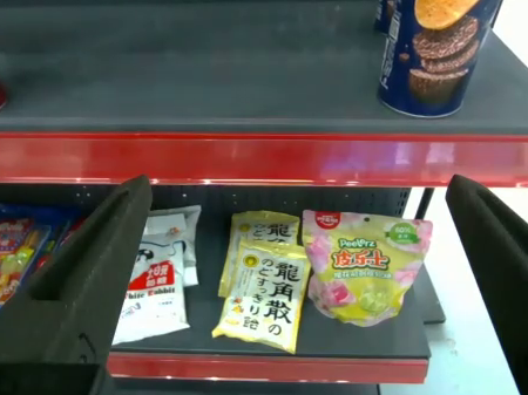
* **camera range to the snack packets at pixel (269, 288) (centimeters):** 67
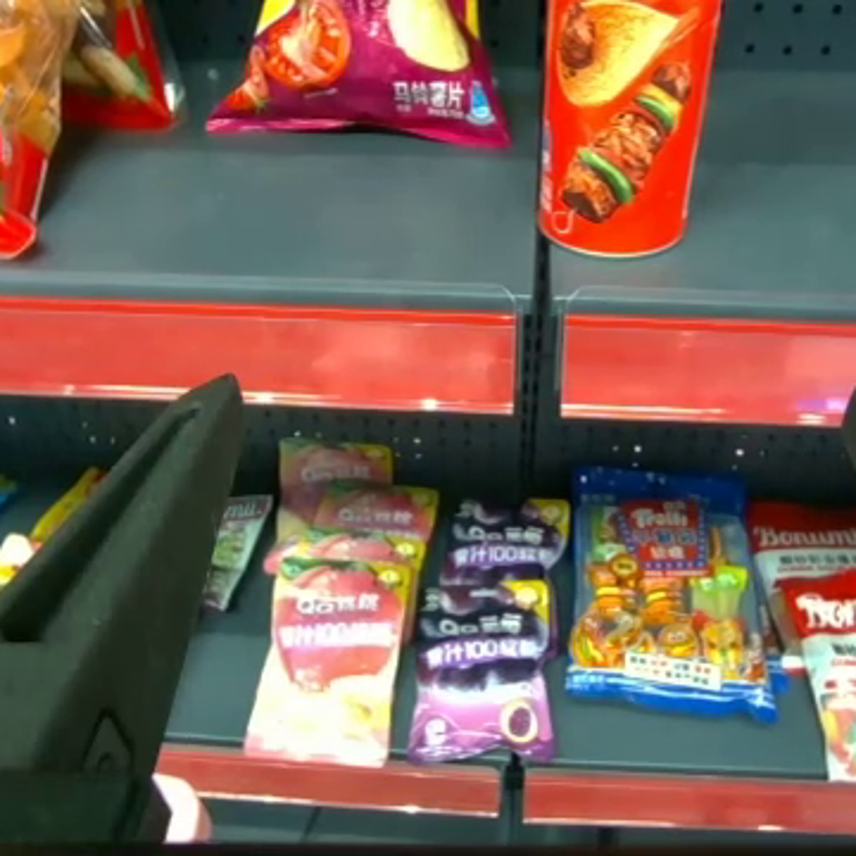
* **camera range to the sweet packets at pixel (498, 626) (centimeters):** 65
